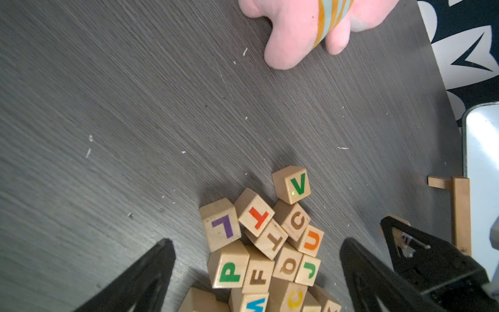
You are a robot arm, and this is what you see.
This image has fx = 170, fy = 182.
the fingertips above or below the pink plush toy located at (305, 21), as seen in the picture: Below.
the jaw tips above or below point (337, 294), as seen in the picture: Above.
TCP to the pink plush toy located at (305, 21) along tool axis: 12.0 cm.
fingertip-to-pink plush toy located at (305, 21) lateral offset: Right by 4.6 cm.
